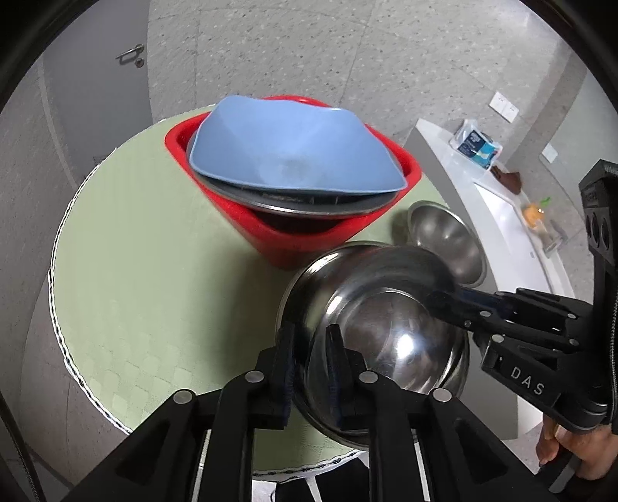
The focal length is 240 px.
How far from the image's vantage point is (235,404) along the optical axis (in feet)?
0.210

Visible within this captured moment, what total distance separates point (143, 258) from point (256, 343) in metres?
0.181

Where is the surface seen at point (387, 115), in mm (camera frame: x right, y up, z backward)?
(315, 635, -829)

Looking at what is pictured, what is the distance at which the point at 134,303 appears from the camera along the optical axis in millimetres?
228

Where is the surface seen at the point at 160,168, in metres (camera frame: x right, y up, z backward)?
(-0.258, 0.171, -0.331)

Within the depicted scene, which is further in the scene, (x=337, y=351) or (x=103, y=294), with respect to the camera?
(x=103, y=294)

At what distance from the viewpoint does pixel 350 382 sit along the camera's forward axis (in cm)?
7.9

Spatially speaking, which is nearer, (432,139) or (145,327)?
(145,327)

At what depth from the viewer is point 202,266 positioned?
0.877 feet

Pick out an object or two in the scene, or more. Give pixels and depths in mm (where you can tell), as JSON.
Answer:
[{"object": "packet", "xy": [477, 148], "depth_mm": 754}, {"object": "red basin", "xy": [278, 247]}, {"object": "blue plate", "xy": [293, 146]}, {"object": "white counter", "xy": [502, 216], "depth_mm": 749}, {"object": "smaller matte steel bowl", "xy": [448, 239]}, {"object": "shiny steel bowl", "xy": [379, 331], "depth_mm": 152}]

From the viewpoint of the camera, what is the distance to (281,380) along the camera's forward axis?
3.12 inches

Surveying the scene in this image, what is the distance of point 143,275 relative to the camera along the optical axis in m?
0.246

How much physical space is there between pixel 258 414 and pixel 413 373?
11.6 centimetres

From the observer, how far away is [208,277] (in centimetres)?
26.2

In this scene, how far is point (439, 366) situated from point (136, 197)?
1.406 feet

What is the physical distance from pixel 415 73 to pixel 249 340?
1012 mm

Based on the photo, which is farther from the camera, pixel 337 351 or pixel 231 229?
pixel 231 229

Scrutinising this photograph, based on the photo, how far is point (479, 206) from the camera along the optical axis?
1.999ft
